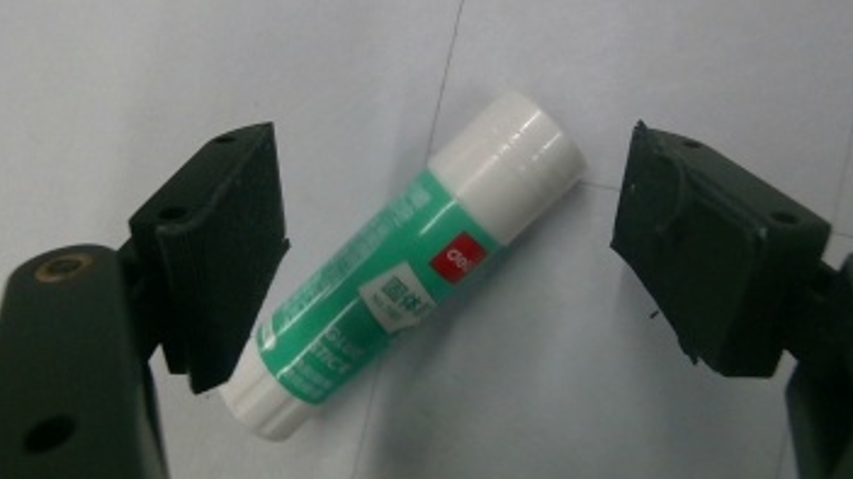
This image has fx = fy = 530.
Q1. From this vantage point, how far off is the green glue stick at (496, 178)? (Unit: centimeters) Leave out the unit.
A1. 11.2

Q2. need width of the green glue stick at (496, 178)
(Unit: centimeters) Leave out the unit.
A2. 2.4

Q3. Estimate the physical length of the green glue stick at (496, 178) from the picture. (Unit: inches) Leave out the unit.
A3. 3.8

